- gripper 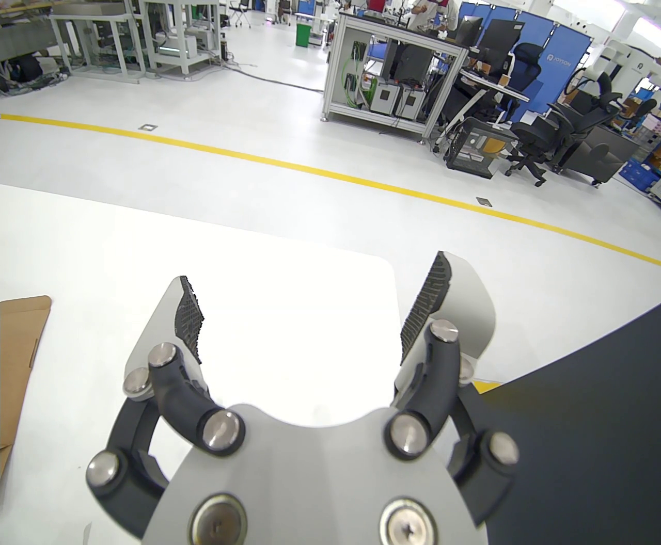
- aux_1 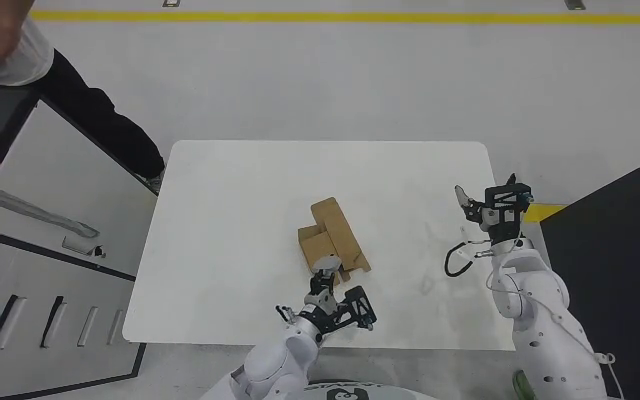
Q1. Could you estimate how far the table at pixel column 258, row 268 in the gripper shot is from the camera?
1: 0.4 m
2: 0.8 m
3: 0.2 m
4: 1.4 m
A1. 1

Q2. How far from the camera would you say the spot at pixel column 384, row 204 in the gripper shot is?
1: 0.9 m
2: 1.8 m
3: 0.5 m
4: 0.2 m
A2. 2

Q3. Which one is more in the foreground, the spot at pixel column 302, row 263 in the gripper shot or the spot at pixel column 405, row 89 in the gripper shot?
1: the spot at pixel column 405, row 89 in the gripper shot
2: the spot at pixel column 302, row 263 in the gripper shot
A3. 2

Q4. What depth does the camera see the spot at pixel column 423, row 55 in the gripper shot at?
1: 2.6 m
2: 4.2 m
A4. 1

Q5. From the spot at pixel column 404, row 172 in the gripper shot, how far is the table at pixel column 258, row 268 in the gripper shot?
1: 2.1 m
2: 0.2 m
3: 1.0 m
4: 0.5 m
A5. 1

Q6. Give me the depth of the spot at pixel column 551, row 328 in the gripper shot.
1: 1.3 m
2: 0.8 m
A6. 1

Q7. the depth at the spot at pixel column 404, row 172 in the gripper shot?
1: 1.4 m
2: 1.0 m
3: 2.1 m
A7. 3

